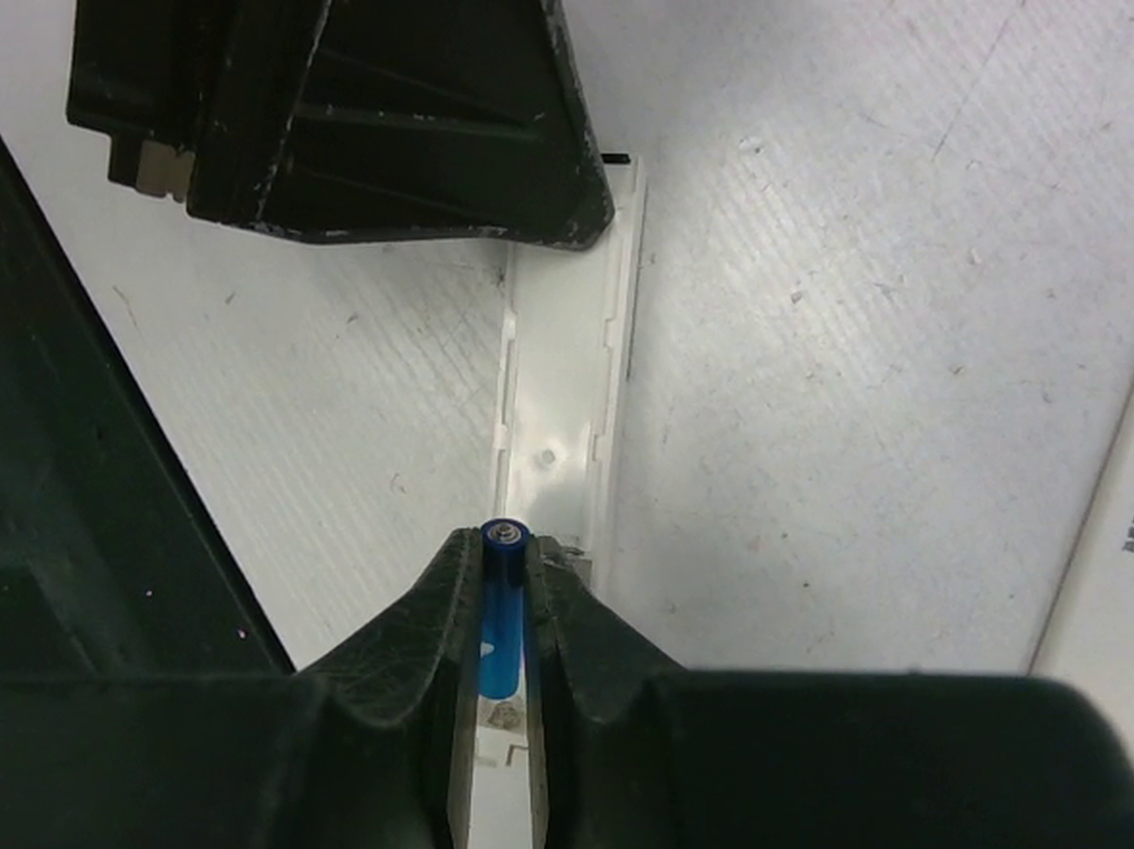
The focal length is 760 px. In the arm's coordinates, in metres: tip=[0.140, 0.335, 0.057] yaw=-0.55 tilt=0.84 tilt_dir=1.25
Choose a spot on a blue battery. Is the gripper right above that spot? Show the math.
Blue battery: pixel (506, 538)
Going straight down, the gripper lands at: (556, 518)
Error right in the image ≈ 0.002 m
Error up in the image ≈ 0.004 m
Image right, in the arm's axes = (cos(yaw), sin(yaw)) = (cos(-0.55), sin(-0.55)) = (0.853, -0.523)
Image up, in the arm's axes = (-sin(yaw), cos(yaw)) = (0.523, 0.853)
Move = error right × image right + error up × image up = 0.002 × (0.853, -0.523) + 0.004 × (0.523, 0.853) = (0.004, 0.002) m
Target = tip + move = (0.140, 0.335) + (0.004, 0.002) = (0.144, 0.337) m
Length of the move = √(0.004² + 0.002²) = 0.004 m
Lined up (within 0.02 m)? 0.004 < 0.02, so yes
